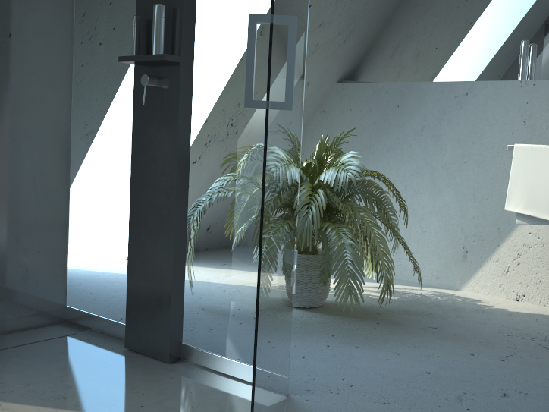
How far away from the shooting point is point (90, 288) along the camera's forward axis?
2816 mm

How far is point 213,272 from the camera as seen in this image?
2.35m

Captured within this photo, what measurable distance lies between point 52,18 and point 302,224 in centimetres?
132

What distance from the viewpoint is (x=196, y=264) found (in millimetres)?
2405

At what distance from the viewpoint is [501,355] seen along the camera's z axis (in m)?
2.66

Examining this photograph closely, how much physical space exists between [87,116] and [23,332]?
904 millimetres

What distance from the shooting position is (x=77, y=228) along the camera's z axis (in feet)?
9.38

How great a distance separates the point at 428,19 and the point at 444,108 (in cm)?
60

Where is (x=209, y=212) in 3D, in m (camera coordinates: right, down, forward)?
(-0.22, 0.02, 2.35)

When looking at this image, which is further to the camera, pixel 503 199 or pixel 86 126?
pixel 503 199

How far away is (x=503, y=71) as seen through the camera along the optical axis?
381 centimetres

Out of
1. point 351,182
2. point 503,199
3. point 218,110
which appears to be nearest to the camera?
point 218,110

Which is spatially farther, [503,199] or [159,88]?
[503,199]

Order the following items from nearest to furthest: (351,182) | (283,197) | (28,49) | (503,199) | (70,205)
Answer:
(283,197) → (28,49) → (70,205) → (351,182) → (503,199)

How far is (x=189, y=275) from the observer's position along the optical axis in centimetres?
243

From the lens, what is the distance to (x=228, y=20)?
89.0 inches

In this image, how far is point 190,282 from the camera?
2.43m

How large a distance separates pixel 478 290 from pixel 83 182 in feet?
7.51

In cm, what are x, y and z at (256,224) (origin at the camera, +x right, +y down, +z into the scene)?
(-6, 6, 221)

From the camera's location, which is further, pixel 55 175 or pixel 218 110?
pixel 55 175

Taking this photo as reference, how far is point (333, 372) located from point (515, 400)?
62 cm

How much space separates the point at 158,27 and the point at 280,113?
1.20 metres

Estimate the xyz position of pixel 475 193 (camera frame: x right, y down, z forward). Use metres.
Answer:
(1.16, -0.07, 3.83)
